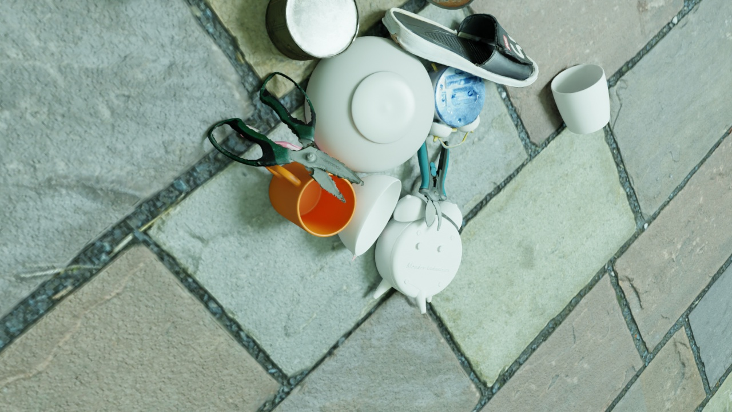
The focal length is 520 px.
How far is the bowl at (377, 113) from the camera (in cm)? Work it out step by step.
Opposite edges: (370, 36), (370, 173)
Real span across the view ≈ 17.4 cm
Apparent span = 173 − 36 = 137 px
Depth = focal length × real span / apparent span = 520 × 17.4 / 137 = 66.0 cm
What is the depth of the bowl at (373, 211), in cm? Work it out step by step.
Opposite edges: (379, 174), (353, 258)
Real span across the view ≈ 11.8 cm
Apparent span = √((379 − 353)² + (258 − 174)²) = 88 px
Depth = focal length × real span / apparent span = 520 × 11.8 / 88 = 69.7 cm
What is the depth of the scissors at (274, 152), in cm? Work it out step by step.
Opposite edges: (265, 78), (361, 184)
Real span across the view ≈ 16.4 cm
Apparent span = √((361 − 265)² + (184 − 78)²) = 143 px
Depth = focal length × real span / apparent span = 520 × 16.4 / 143 = 59.6 cm
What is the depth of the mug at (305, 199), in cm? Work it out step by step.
Opposite edges: (268, 186), (353, 215)
Real span across the view ≈ 10.9 cm
Apparent span = √((353 − 268)² + (215 − 186)²) = 90 px
Depth = focal length × real span / apparent span = 520 × 10.9 / 90 = 63.0 cm
